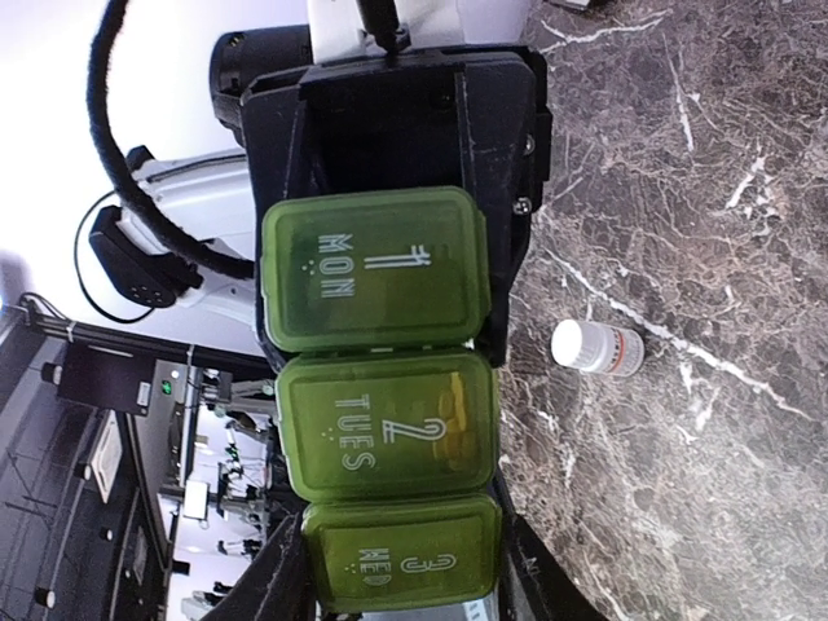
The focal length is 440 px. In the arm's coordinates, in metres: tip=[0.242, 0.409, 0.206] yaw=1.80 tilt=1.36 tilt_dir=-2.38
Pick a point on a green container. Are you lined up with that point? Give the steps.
Green container: at (383, 426)
Going straight down, the gripper lands at: (768, 491)
Error right in the image ≈ 0.026 m (measured parallel to the ground, though from here the point appears left of the landing spot)
Error up in the image ≈ 0.019 m
Image right, in the arm's axes = (cos(yaw), sin(yaw)) = (cos(1.80), sin(1.80)) = (-0.227, 0.974)
Image up, in the arm's axes = (-sin(yaw), cos(yaw)) = (-0.974, -0.227)
Move = error right × image right + error up × image up = 0.026 × (-0.227, 0.974) + 0.019 × (-0.974, -0.227) = (-0.024, 0.021) m
Goal = tip + move = (0.242, 0.409) + (-0.024, 0.021) = (0.218, 0.430) m
Distance to move = √((-0.024)² + 0.021²) = 0.032 m
Lined up (within 0.02 m)? 0.032 ≥ 0.02, so no
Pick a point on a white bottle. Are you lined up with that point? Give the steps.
White bottle: at (588, 346)
Going straight down, the gripper lands at: (768, 491)
Error right in the image ≈ -0.065 m
Error up in the image ≈ 0.108 m
Image right, in the arm's axes = (cos(yaw), sin(yaw)) = (cos(1.80), sin(1.80)) = (-0.227, 0.974)
Image up, in the arm's axes = (-sin(yaw), cos(yaw)) = (-0.974, -0.227)
Move = error right × image right + error up × image up = -0.065 × (-0.227, 0.974) + 0.108 × (-0.974, -0.227) = (-0.090, -0.088) m
Goal = tip + move = (0.242, 0.409) + (-0.090, -0.088) = (0.152, 0.321) m
Distance to move = √((-0.090)² + (-0.088)²) = 0.126 m
Lined up (within 0.02 m)? 0.126 ≥ 0.02, so no
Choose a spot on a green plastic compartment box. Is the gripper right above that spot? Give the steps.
Green plastic compartment box: at (378, 268)
Going straight down, the gripper lands at: (768, 491)
Error right in the image ≈ 0.040 m (measured parallel to the ground, though from here the point appears left of the landing spot)
Error up in the image ≈ 0.043 m
Image right, in the arm's axes = (cos(yaw), sin(yaw)) = (cos(1.80), sin(1.80)) = (-0.227, 0.974)
Image up, in the arm's axes = (-sin(yaw), cos(yaw)) = (-0.974, -0.227)
Move = error right × image right + error up × image up = 0.040 × (-0.227, 0.974) + 0.043 × (-0.974, -0.227) = (-0.051, 0.029) m
Goal = tip + move = (0.242, 0.409) + (-0.051, 0.029) = (0.191, 0.438) m
Distance to move = √((-0.051)² + 0.029²) = 0.059 m
Lined up (within 0.02 m)? 0.059 ≥ 0.02, so no
